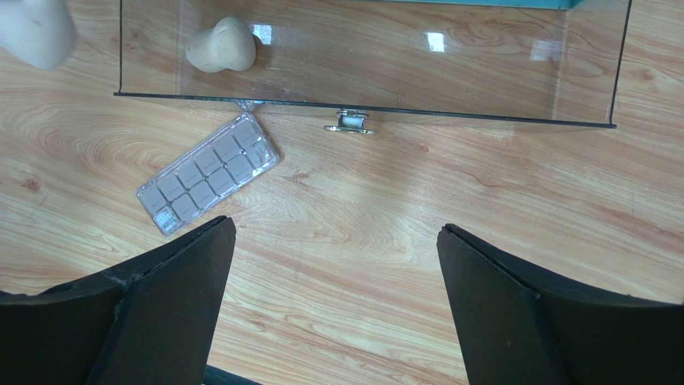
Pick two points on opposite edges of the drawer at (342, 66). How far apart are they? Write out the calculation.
Actual size ≈ 41.0 cm
Edge pixels: (118, 66), (620, 66)
Size in the image = 620 - 118 = 502 px
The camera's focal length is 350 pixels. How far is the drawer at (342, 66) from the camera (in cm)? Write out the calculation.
Distance from the camera = focal length × actual size / size in the image = 350 × 41.0 / 502 = 28.6 cm
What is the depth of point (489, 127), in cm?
28.2
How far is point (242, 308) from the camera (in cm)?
32.5
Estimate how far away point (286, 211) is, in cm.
31.1
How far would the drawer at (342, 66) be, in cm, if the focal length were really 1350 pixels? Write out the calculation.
Distance from the camera = focal length × actual size / size in the image = 1350 × 41.0 / 502 = 110.3 cm
